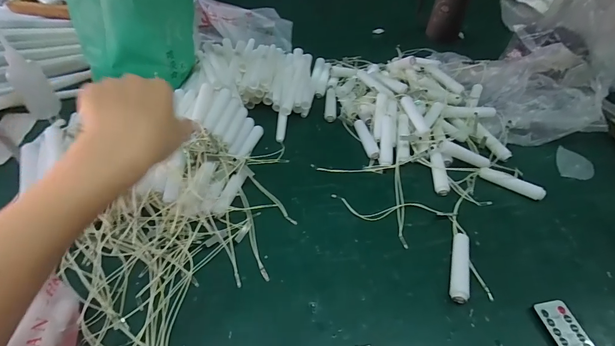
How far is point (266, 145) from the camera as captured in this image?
554 mm

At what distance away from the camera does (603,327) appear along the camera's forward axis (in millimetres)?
372

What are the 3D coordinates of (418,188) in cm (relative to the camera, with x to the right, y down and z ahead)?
(16.8, 2.3, 49.7)

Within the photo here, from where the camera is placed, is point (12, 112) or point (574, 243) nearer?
point (574, 243)

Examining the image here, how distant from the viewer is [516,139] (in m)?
0.612

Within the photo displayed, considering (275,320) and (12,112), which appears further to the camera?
(12,112)

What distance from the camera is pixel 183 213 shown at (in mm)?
418

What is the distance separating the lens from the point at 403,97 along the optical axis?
0.583 m

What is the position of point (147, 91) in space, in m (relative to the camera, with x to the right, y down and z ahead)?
(-0.134, -0.068, 0.277)

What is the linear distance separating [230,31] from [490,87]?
1.810ft

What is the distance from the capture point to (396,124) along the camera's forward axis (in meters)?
0.561

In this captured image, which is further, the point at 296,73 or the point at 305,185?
the point at 296,73

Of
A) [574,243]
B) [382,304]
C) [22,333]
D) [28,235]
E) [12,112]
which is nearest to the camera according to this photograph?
[28,235]

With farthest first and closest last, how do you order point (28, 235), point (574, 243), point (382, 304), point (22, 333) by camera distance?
1. point (574, 243)
2. point (382, 304)
3. point (22, 333)
4. point (28, 235)

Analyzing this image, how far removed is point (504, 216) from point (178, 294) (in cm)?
44.2

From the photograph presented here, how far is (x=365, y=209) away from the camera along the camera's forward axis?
0.469 metres

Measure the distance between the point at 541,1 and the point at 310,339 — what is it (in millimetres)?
1254

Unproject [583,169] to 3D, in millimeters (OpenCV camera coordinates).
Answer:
(469, -5, 561)

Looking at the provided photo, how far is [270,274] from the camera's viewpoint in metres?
0.392

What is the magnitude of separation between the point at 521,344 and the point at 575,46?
0.597 meters

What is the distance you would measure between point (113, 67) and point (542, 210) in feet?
2.330

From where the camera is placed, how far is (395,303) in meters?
0.376
